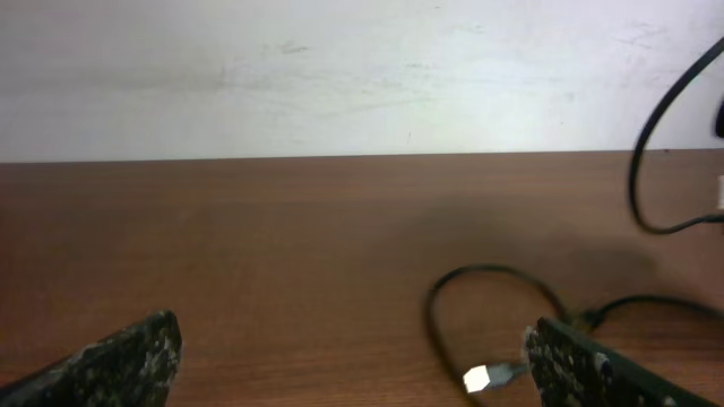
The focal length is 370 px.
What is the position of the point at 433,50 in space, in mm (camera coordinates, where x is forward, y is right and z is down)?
(554, 107, -233)

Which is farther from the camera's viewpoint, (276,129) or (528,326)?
(276,129)

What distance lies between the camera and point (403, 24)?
0.533 meters

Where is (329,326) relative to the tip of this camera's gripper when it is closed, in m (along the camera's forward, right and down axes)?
(0.214, -0.027, 0.069)

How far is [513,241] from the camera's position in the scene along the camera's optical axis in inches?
16.44

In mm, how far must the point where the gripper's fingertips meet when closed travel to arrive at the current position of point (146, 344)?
49

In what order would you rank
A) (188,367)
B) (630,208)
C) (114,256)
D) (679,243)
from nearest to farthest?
(188,367), (114,256), (679,243), (630,208)

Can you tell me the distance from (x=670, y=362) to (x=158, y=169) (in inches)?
25.63

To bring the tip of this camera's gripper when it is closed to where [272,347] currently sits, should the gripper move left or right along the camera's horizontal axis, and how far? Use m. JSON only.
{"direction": "left", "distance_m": 0.071}

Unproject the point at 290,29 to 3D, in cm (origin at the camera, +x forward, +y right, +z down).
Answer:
(52.6, -10.5, -25.1)

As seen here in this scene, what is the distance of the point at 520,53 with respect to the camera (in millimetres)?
565

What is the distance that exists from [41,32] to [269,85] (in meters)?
0.313

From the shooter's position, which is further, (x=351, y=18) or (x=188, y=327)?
(x=351, y=18)

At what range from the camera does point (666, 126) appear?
644 millimetres

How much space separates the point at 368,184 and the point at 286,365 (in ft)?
0.997

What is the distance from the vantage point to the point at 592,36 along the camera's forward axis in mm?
560

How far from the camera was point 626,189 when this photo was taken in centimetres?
53.1

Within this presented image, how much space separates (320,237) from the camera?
1.377 feet

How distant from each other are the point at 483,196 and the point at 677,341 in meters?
0.261

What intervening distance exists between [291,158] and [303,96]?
0.339ft

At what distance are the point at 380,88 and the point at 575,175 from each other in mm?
332

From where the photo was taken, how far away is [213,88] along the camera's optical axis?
0.558 metres

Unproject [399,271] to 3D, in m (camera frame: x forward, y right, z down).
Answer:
(0.371, 0.037, 0.068)

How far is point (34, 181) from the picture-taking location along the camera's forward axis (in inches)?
20.89

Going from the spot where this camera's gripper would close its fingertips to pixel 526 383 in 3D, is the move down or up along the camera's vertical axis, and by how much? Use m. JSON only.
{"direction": "down", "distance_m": 0.097}

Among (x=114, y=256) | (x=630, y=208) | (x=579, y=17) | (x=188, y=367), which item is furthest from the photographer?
(x=579, y=17)
